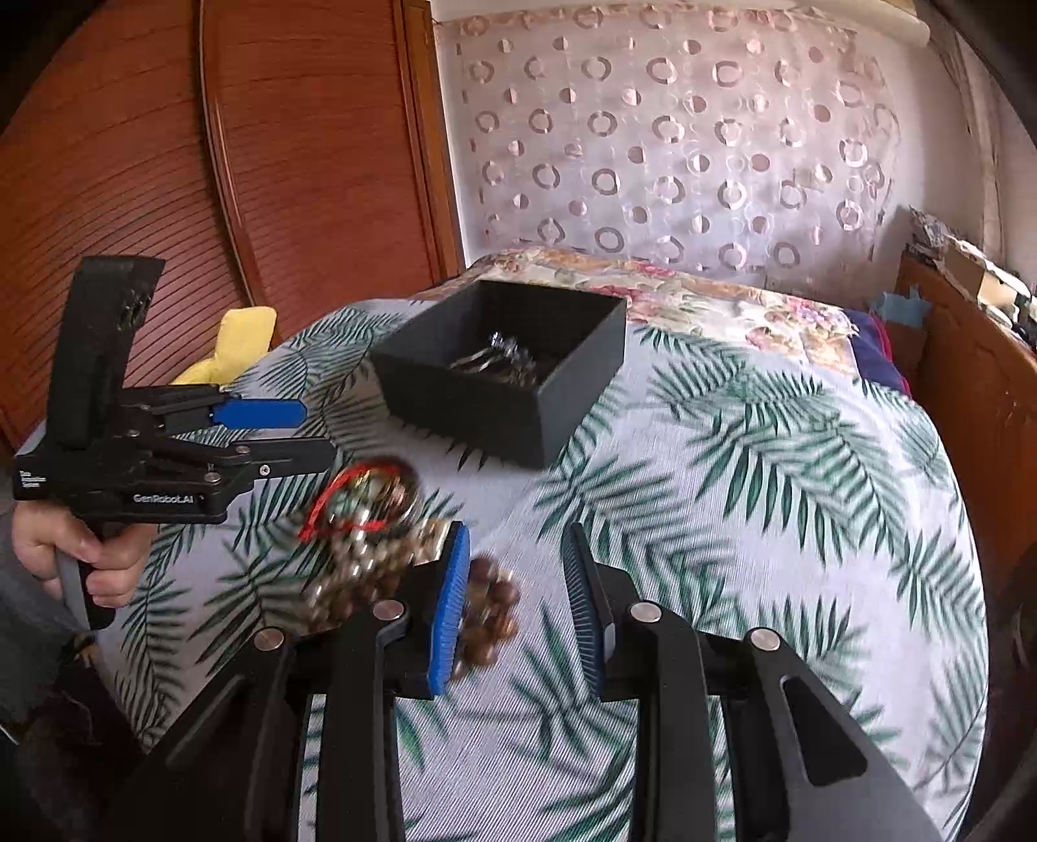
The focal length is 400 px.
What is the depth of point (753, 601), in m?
0.144
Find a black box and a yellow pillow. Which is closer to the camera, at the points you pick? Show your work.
Black box: pixel (454, 402), depth ~ 22.2 cm
Yellow pillow: pixel (237, 341), depth ~ 54.4 cm
Comparison: 22.2 < 54.4
Closer to the camera: black box
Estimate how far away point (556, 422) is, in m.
0.212
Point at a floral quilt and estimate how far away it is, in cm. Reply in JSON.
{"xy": [713, 298], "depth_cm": 107.3}
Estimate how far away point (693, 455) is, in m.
0.217
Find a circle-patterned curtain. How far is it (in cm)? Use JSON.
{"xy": [649, 130], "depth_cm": 140.3}
